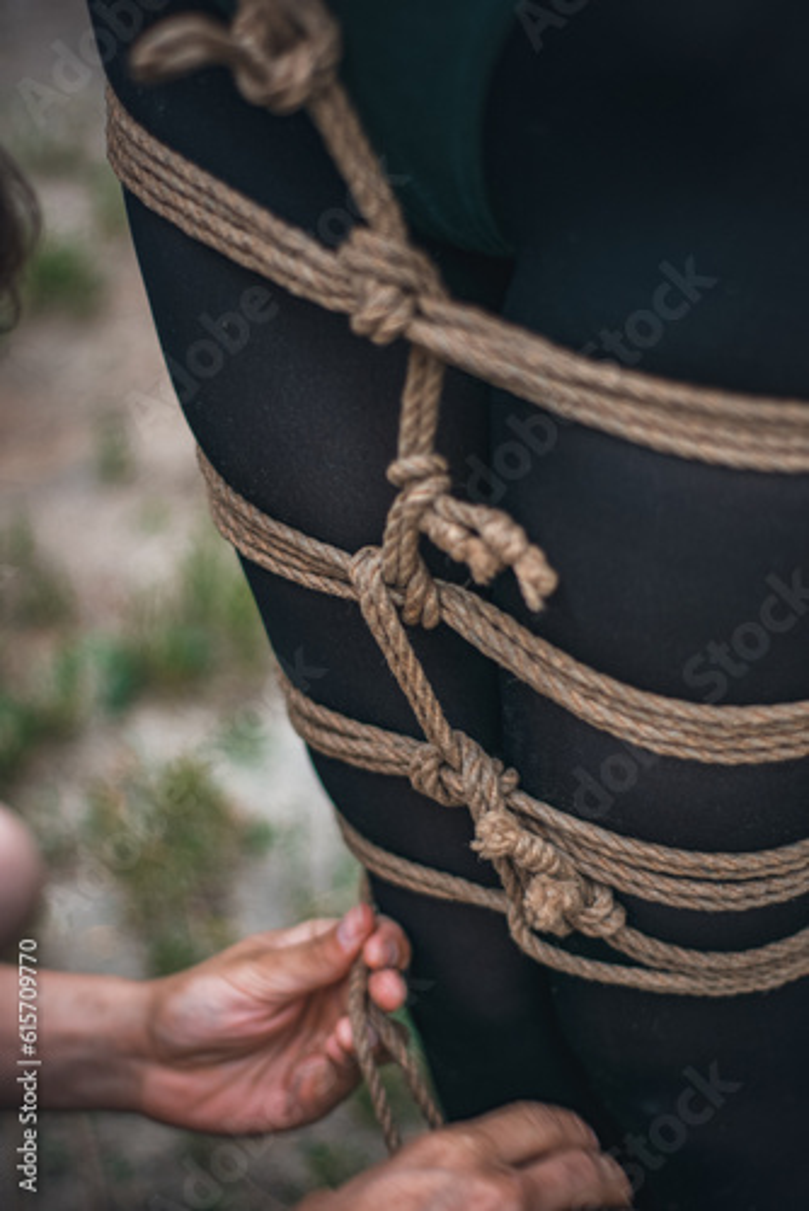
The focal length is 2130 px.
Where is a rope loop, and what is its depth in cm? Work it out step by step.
Pixel: (386, 284)
Edge pixels: (371, 228), (398, 337)
Span in pixels = sqrt((398 - 371)**2 + (337 - 228)**2) = 112 px
Actual span ~ 4.5 cm
Distance from the camera = focal length * actual span / span in pixels = 2130 * 4.5 / 112 = 85.6 cm
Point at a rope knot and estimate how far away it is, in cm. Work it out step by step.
Pixel: (408, 529)
Edge pixels: (412, 623), (415, 456)
Span in pixels = sqrt((415 - 412)**2 + (623 - 456)**2) = 167 px
Actual span ~ 7.0 cm
Distance from the camera = focal length * actual span / span in pixels = 2130 * 7.0 / 167 = 89.3 cm
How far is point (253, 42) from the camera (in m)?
0.788
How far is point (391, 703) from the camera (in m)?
0.992
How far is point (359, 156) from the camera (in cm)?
82.7
